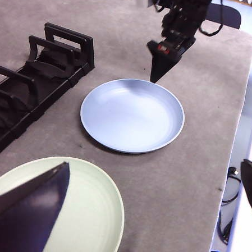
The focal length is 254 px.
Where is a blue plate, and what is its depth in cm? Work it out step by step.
Position in the image: (132, 114)
Edges: (80, 116), (184, 116)
Apparent size = 184 - 80 = 104 px
Physical size: about 20.3 cm
Depth = focal length * physical size / apparent size = 254 * 20.3 / 104 = 49.6 cm
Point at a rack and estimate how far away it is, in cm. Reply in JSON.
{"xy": [28, 89], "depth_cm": 46.0}
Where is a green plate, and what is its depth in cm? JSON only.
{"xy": [78, 207], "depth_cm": 37.3}
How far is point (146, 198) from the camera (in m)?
0.398
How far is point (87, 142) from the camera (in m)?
0.460
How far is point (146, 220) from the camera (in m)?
0.375
